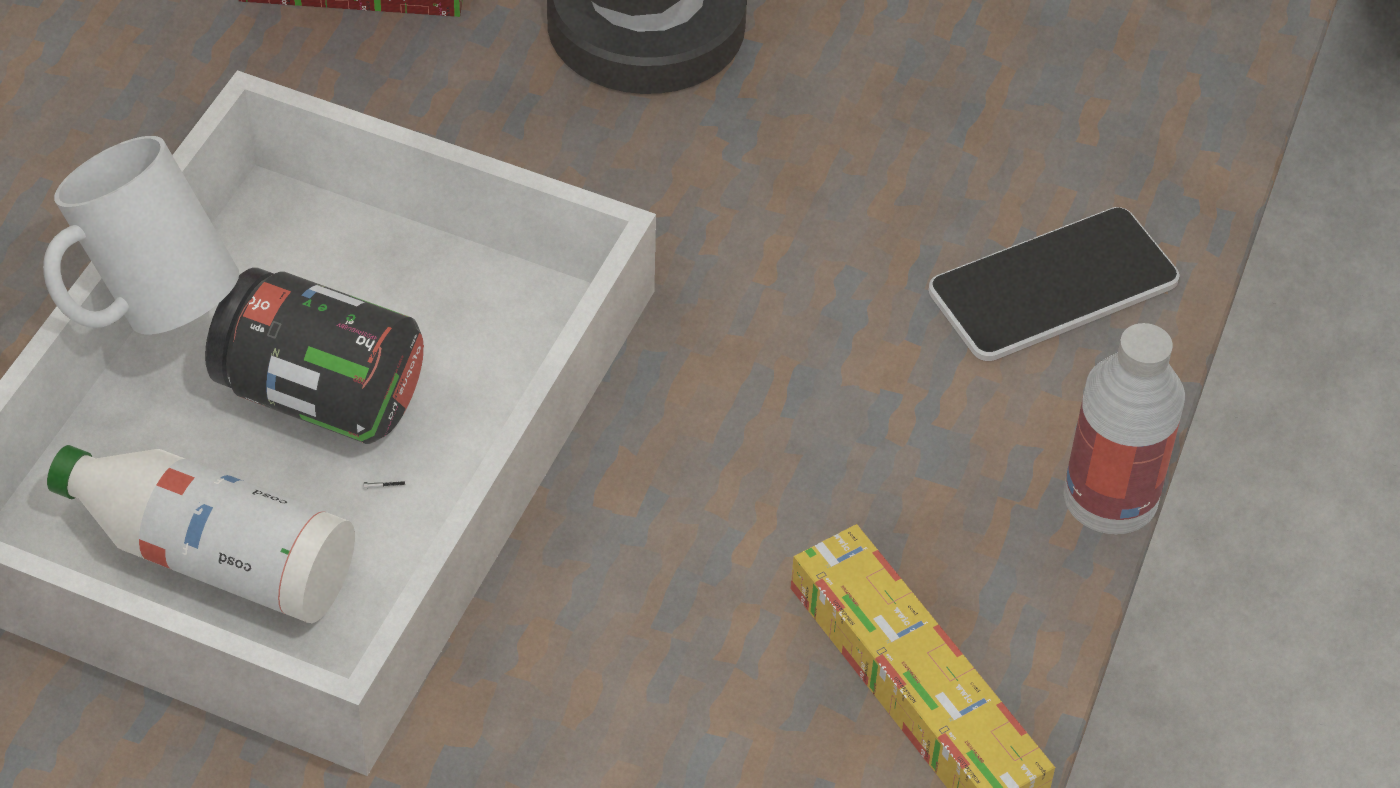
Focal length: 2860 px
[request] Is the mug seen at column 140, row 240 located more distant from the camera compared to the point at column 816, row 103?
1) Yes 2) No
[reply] 2
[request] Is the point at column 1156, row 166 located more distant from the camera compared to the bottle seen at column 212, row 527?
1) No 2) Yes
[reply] 2
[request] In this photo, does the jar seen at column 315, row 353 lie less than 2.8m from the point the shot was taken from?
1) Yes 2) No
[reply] 1
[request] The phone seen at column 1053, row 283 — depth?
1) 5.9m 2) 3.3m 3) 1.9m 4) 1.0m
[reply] 3
